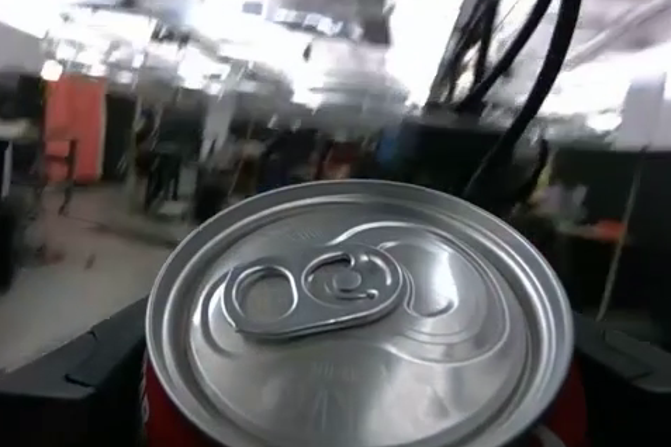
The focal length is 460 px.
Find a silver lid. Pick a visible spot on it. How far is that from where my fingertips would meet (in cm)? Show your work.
Where the fingertips would meet: at (334, 295), depth ≈ 11.0 cm
Silver lid: at (360, 322), depth ≈ 7.0 cm
Forward = object depth - fingertip depth = 7.0 - 11.0 = -4.0 cm
Right of the fingertips ≈ 0.0 cm
Down from the fingertips ≈ -0.3 cm
Straight-line distance = sqrt(forward^2 + right^2 + down^2) = sqrt((-4.0)^2 + 0.0^2 + (-0.3)^2) = 4.0 cm
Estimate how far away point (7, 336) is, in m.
2.584
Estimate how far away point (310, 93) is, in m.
4.945
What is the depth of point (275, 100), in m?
5.063
